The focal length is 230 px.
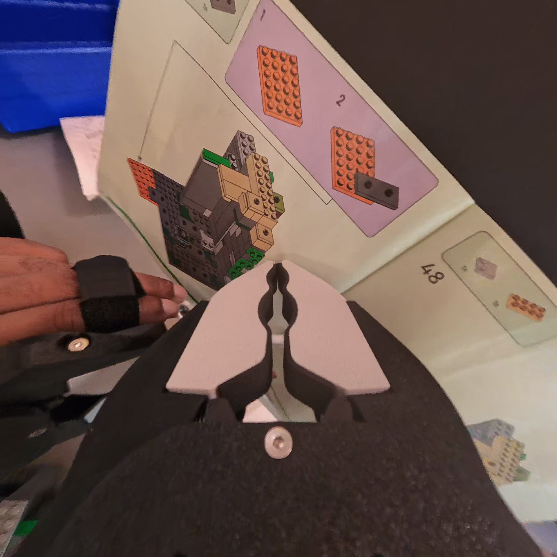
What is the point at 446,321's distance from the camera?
0.116 m

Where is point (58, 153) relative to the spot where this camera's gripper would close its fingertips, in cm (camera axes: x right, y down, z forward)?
(-33.9, -18.5, 21.6)

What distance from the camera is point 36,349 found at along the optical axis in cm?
8.1

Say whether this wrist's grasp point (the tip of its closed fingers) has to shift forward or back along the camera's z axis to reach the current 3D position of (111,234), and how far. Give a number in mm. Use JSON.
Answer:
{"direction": "forward", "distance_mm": 206}

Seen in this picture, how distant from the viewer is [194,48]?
11.5cm

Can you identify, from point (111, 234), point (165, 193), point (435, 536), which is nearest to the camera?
point (435, 536)

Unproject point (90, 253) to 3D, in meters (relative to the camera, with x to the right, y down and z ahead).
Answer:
(-0.266, -0.035, 0.331)

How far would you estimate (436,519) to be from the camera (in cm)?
4.0

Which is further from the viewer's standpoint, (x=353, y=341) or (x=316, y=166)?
(x=316, y=166)

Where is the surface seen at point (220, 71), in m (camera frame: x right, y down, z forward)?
(-0.028, -0.101, 0.114)

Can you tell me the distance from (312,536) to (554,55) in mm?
144

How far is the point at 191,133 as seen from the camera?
5.25 inches

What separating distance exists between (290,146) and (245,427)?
0.113 meters

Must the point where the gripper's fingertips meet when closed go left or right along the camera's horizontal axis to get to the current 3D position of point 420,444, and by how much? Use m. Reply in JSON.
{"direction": "right", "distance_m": 0.032}

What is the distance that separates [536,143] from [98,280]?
0.184 metres

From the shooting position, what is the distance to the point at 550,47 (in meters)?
0.074

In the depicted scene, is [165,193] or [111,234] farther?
[111,234]

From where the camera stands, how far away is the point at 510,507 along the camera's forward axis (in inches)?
5.67

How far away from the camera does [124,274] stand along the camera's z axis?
11.6 centimetres

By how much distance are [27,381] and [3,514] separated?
0.687 feet

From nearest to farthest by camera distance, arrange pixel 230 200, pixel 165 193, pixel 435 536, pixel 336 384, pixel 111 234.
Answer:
pixel 435 536
pixel 336 384
pixel 230 200
pixel 165 193
pixel 111 234

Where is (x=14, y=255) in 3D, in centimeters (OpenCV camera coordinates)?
(-12.6, -1.1, 11.2)

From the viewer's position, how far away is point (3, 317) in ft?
0.296

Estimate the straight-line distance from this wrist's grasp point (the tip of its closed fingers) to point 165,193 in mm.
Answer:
93

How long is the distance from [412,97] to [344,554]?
133 millimetres

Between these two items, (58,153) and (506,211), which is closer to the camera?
(506,211)
